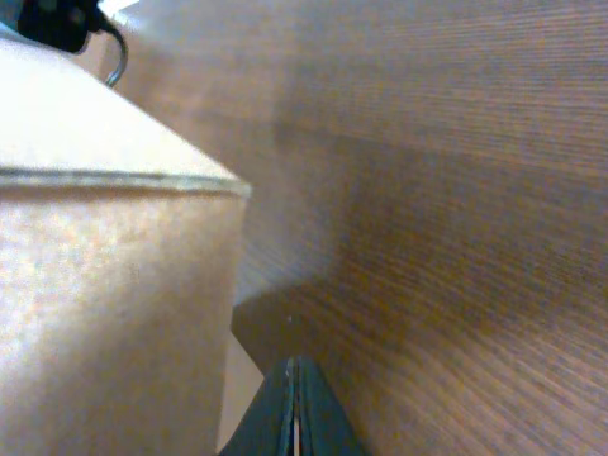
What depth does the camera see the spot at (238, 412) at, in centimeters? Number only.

25.7

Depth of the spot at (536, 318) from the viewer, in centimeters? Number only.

14.2

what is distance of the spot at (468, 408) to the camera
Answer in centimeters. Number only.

15.4

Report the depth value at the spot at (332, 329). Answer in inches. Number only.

8.4

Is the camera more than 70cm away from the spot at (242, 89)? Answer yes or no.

no

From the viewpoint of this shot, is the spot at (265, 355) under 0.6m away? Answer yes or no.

yes

